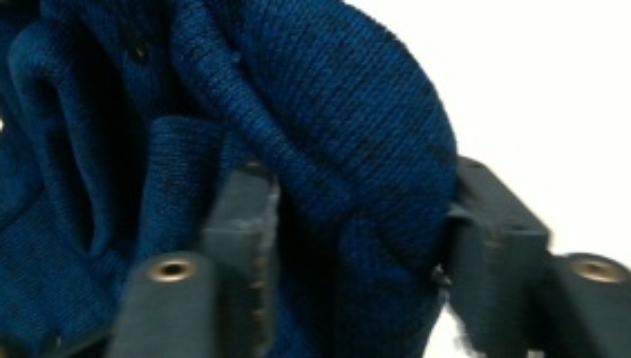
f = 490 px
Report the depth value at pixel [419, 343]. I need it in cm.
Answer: 9.4 cm
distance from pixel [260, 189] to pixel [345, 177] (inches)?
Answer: 0.6 in
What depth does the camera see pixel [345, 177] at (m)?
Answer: 0.084 m
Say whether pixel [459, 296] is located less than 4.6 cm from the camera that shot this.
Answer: no
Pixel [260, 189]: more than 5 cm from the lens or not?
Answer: yes
